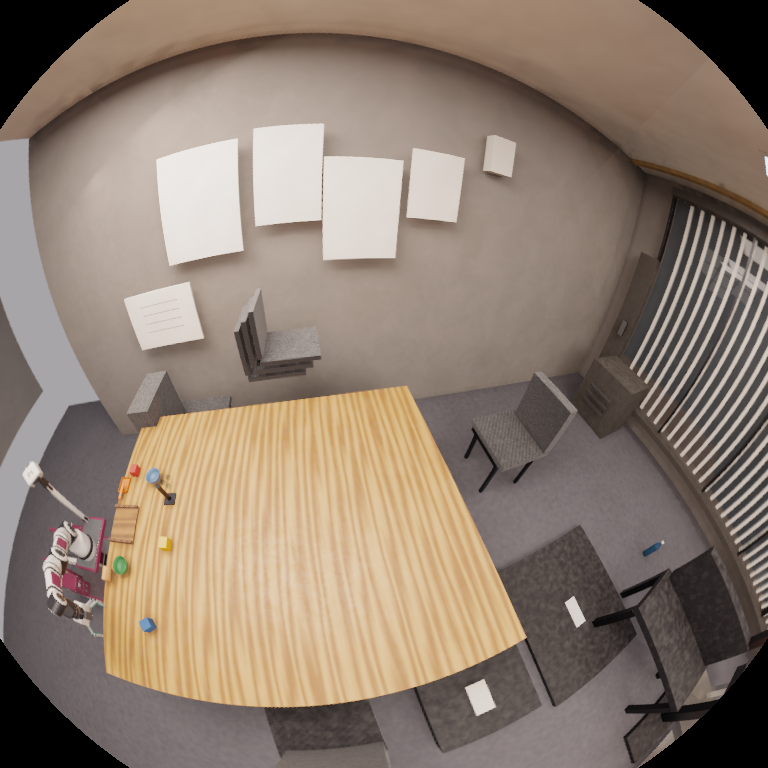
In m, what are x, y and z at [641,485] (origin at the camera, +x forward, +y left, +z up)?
(2.022, -2.908, -1.146)

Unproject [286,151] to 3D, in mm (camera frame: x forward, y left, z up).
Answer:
(1154, 571, 1363)

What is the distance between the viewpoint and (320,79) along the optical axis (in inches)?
36.21

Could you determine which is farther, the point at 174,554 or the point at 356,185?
the point at 356,185

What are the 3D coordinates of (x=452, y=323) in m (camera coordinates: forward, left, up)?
(2.425, -0.621, 0.548)

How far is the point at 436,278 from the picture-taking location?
209.4cm

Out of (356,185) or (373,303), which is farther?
(373,303)

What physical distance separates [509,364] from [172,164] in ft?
11.814

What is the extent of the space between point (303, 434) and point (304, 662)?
3.781 feet

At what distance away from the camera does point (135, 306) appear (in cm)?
139.4

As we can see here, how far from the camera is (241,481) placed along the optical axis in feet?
3.976

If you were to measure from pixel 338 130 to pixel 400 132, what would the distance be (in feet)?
1.331

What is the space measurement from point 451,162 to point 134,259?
2.314 metres

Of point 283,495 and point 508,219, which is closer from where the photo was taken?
point 283,495

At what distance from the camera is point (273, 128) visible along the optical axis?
40.51 inches

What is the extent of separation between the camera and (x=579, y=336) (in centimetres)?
308.2

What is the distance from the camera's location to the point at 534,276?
7.545 ft

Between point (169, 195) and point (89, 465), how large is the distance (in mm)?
2860

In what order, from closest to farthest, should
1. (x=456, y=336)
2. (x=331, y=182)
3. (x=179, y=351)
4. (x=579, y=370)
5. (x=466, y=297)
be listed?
(x=331, y=182) → (x=179, y=351) → (x=466, y=297) → (x=456, y=336) → (x=579, y=370)

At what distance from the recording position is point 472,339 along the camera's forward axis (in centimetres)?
261.2

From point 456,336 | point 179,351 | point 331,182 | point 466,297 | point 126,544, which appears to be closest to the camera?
point 126,544

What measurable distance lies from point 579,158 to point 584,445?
9.836 ft

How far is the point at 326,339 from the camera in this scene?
219.3 centimetres
